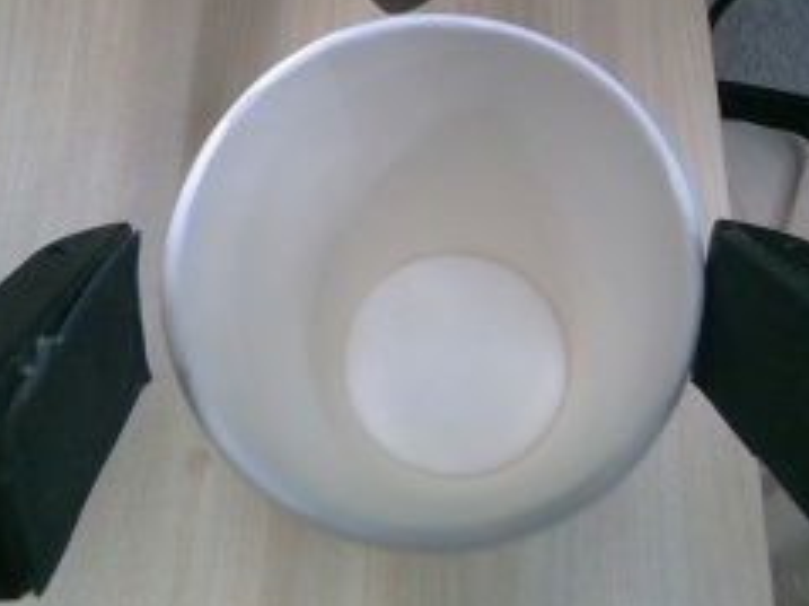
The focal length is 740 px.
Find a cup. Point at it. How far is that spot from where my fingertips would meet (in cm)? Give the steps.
Where the fingertips would meet: pixel (412, 265), depth ≈ 11.4 cm
Cup: pixel (434, 252), depth ≈ 12.3 cm
Ahead = object depth - fingertip depth = 12.3 - 11.4 = 0.9 cm
Right of the fingertips ≈ 0.5 cm
Down from the fingertips ≈ -0.2 cm
Total distance = √(ahead² + right² + down²) = √(0.9² + 0.5² + (-0.2)²) = 1.0 cm
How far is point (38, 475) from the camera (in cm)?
6.4
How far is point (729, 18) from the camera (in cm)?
112.4
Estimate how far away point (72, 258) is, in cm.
8.1
